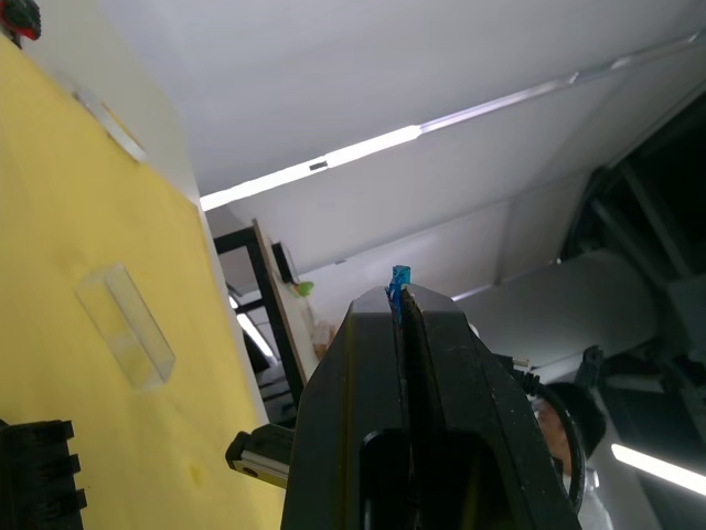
deeper of the spot at pixel column 157, row 367 and the spot at pixel column 389, row 346: the spot at pixel column 157, row 367
more distant of the spot at pixel column 96, row 361 / the spot at pixel column 394, row 371: the spot at pixel column 96, row 361
lens-to-spot at pixel column 492, row 362 distance: 6.6 cm
Euclidean distance the spot at pixel column 96, row 361 to the spot at pixel column 157, row 367: 5.3 cm
the spot at pixel column 91, row 157 distance from lens: 38.4 cm
measured depth of the spot at pixel column 19, row 84: 30.8 cm
distance from the spot at pixel column 394, row 371 to the spot at pixel column 91, row 157: 41.2 cm
